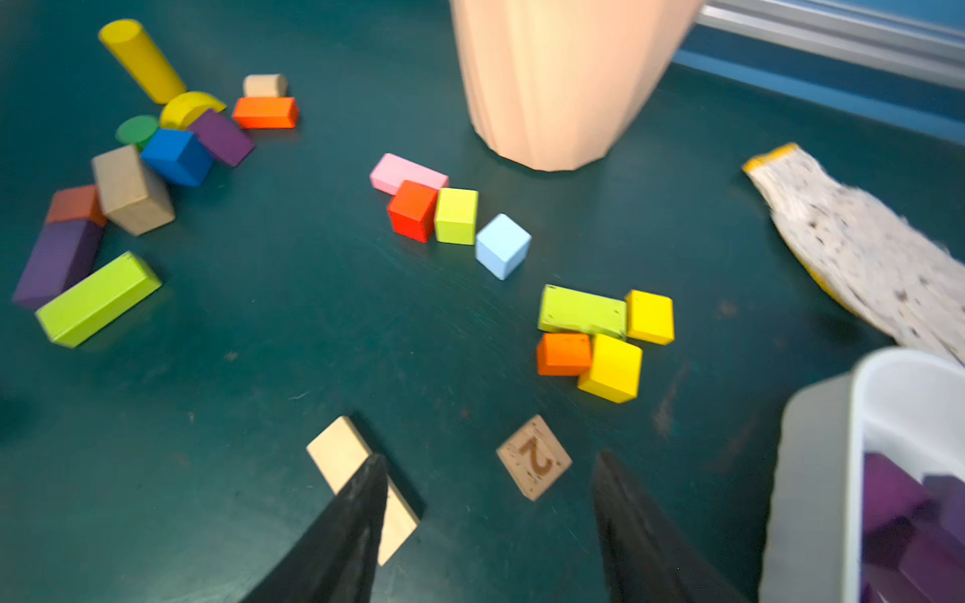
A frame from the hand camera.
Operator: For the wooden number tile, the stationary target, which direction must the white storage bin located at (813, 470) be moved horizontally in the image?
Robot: left
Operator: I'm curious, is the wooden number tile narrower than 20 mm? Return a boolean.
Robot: False
